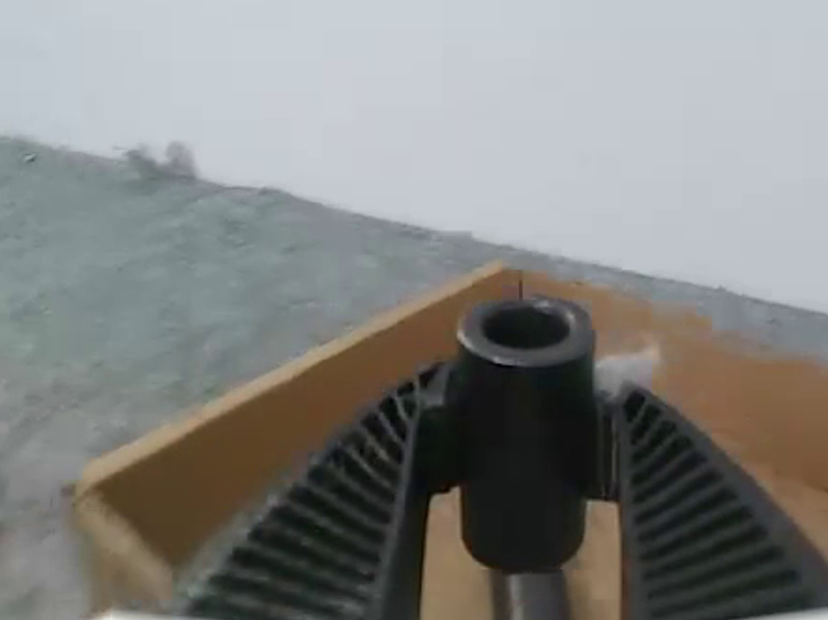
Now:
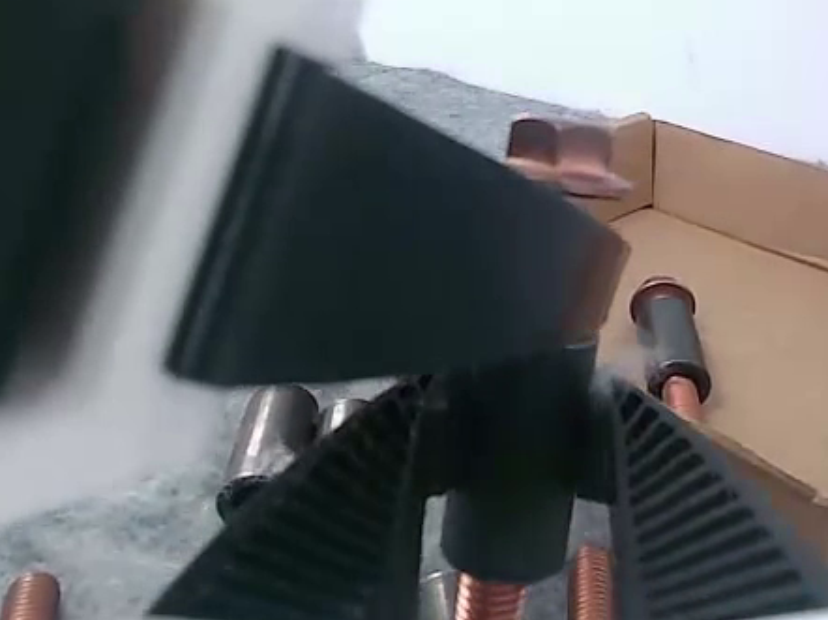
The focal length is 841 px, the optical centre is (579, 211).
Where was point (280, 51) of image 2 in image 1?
moved
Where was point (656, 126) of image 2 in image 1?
[522, 277]
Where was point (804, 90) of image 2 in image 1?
[697, 209]
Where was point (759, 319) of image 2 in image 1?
hidden
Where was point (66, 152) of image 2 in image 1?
moved
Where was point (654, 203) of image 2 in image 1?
hidden
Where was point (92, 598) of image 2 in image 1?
out of view
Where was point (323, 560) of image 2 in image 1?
on the gripper
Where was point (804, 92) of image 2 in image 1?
[697, 211]
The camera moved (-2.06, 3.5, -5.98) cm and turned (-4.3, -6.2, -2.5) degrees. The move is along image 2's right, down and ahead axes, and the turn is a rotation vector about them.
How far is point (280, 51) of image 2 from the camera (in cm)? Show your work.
Match in image 1: it moved, so can't triangulate
Estimated depth ≈ 5.8 cm
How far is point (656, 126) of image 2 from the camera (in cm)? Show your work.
Match in image 1: (522, 277)
Lens distortion: small
Without the rotation = (522, 277) rotated by (4.3, 6.2, 2.5) degrees = (612, 213)
Parallax in y = 213 - 126 = 87 px
Pixels from centre = 213 - 211 = 2 px
Depth = (focal length * move down - pixels from centre * move ahead) / parallax = (841 * 3.5 - 2 * (-5.98)) / 87 = (2943.5 - (-11.96)) / 87 = 2955.46 / 87 = 34.0 cm
